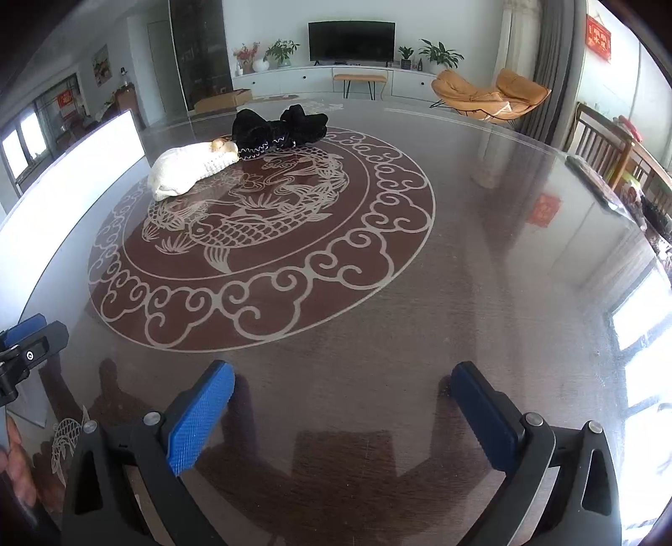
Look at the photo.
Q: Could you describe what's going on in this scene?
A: A gripper with dark jaws reaches over a shiny table decorated with a round fish and scroll design. A white bundle and a black bow-like item rest on the design. Behind it is a bright living space with a long white cabinet, potted plants and a tan lounge chair.
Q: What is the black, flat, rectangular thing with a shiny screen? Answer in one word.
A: Television
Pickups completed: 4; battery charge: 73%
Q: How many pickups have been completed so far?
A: 4 pickups
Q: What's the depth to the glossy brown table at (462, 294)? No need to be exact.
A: About 5in.
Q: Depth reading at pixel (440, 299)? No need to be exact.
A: About 5in.
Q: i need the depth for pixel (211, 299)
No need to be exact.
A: About 5in.
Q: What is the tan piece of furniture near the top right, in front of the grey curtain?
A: It is a tan lounge chair with a leather-like look.
